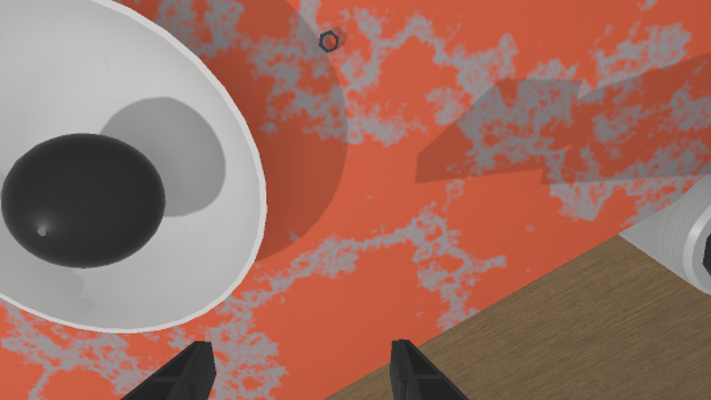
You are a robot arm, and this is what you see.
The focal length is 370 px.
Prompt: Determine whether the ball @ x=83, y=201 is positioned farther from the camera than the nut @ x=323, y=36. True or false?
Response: false

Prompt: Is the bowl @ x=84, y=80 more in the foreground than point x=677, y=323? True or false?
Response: true

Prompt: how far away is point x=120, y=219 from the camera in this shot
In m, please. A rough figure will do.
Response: 0.16

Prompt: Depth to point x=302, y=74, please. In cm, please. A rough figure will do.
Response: 20

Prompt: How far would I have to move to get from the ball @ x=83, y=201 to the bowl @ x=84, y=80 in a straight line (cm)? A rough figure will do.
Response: 8

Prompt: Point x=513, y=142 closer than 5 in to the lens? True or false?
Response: false

